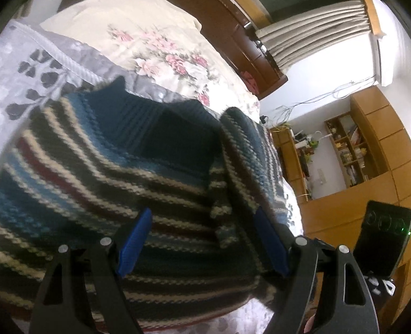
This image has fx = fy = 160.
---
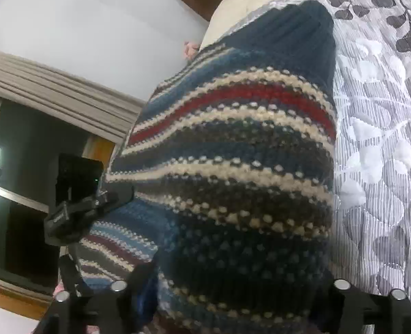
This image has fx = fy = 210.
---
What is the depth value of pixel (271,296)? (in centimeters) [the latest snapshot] Maybe 6.2 centimeters.
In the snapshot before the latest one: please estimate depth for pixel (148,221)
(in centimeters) That's 10.7 centimeters.
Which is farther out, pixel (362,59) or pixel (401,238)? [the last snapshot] Pixel (362,59) sits farther back.
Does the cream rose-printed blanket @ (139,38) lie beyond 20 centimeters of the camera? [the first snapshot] yep
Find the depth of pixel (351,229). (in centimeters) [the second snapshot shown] Depth: 10.8 centimeters.
